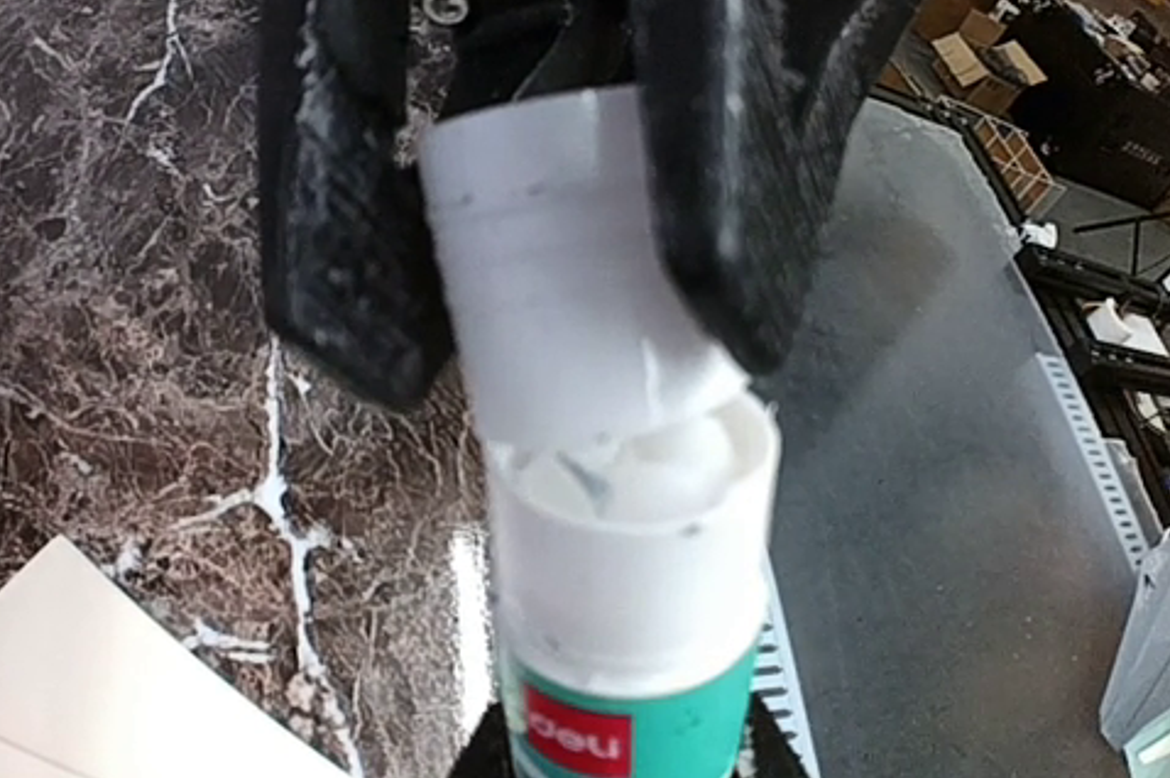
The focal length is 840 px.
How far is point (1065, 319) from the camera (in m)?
0.707
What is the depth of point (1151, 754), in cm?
38.7
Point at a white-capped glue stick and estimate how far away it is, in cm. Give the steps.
Pixel: (630, 441)
Edge pixels: (489, 503), (777, 459)
Apparent size = √((777 - 489)² + (503 - 459)²) = 291 px
Real size ≈ 2.0 cm
Depth = focal length × real size / apparent size = 840 × 2.0 / 291 = 5.8 cm
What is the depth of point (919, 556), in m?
0.441
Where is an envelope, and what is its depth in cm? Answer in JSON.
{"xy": [79, 737], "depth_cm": 22.5}
